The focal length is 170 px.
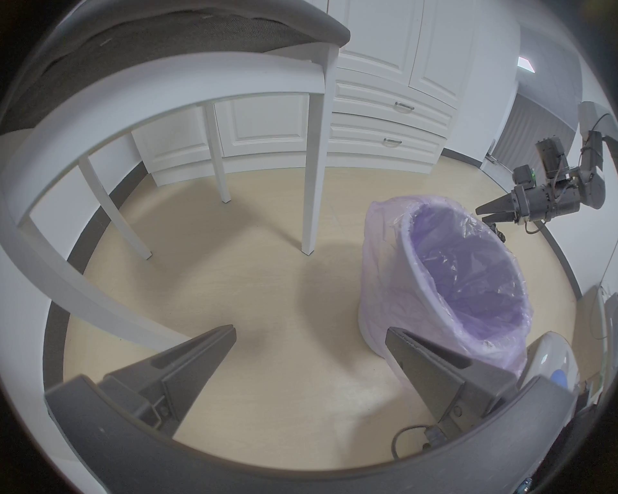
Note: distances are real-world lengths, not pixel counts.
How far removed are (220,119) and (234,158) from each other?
18.2cm

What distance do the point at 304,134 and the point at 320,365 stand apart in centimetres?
78.8

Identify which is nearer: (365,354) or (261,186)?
(365,354)

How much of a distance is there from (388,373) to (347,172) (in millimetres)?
797

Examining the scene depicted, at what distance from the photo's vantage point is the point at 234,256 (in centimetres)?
41.7

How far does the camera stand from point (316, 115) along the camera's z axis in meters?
0.191

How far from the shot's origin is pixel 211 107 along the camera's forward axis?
316 millimetres

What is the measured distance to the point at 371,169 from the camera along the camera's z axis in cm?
82.1

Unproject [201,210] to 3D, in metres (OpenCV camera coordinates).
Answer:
(-0.382, -0.134, 0.527)

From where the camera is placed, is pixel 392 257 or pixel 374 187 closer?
pixel 392 257

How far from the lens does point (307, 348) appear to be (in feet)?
0.966

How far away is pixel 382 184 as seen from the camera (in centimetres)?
71.6

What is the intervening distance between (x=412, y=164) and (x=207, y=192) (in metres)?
1.088

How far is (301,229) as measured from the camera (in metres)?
0.497

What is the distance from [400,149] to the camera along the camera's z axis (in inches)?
29.04

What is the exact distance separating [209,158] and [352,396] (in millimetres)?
919

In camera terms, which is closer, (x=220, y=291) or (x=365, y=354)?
(x=365, y=354)

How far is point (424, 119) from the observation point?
0.597 meters

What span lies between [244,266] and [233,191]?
0.359 meters

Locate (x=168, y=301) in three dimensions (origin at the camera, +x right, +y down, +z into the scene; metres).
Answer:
(-0.342, 0.131, 0.320)

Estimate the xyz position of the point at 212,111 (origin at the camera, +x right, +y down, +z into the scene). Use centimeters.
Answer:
(-25.6, -36.2, 32.6)

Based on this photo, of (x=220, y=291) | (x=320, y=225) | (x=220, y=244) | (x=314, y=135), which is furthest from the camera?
(x=320, y=225)

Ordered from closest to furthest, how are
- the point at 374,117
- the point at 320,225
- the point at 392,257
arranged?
the point at 392,257 < the point at 320,225 < the point at 374,117
